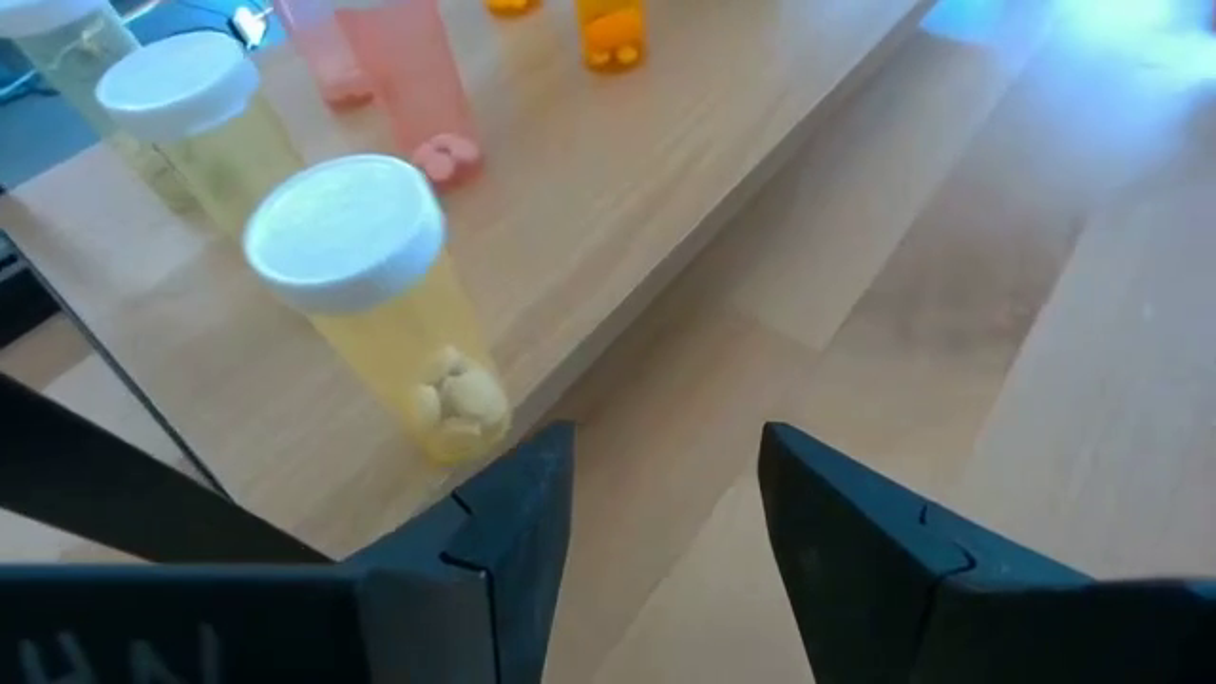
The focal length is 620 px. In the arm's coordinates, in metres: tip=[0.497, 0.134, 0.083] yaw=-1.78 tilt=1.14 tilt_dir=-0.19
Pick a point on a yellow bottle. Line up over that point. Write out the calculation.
Yellow bottle: at (69, 35)
Spot straight below the gripper: (669, 608)
Gap right in the image ≈ -0.141 m
Gap up in the image ≈ 0.097 m
Image right, in the arm's axes = (cos(yaw), sin(yaw)) = (cos(-1.78), sin(-1.78)) = (-0.208, -0.978)
Image up, in the arm's axes = (-sin(yaw), cos(yaw)) = (0.978, -0.208)
Move = gap right * image right + gap up * image up = -0.141 * (-0.208, -0.978) + 0.097 * (0.978, -0.208) = (0.124, 0.118) m
New position = tip + move = (0.497, 0.134) + (0.124, 0.118) = (0.621, 0.252) m
Length of the move = sqrt(0.124^2 + 0.118^2) = 0.171 m
Lined up before moving (within 0.02 m)? 0.171 >= 0.02, so no
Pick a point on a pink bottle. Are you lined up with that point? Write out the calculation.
Pink bottle: at (415, 97)
Spot straight below the gripper: (669, 608)
Gap right in the image ≈ -0.063 m
Gap up in the image ≈ 0.105 m
Image right, in the arm's axes = (cos(yaw), sin(yaw)) = (cos(-1.78), sin(-1.78)) = (-0.208, -0.978)
Image up, in the arm's axes = (-sin(yaw), cos(yaw)) = (0.978, -0.208)
Move = gap right * image right + gap up * image up = -0.063 * (-0.208, -0.978) + 0.105 * (0.978, -0.208) = (0.116, 0.040) m
New position = tip + move = (0.497, 0.134) + (0.116, 0.040) = (0.613, 0.174) m
Length of the move = sqrt(0.116^2 + 0.040^2) = 0.123 m
Lined up (within 0.02 m)? 0.123 >= 0.02, so no
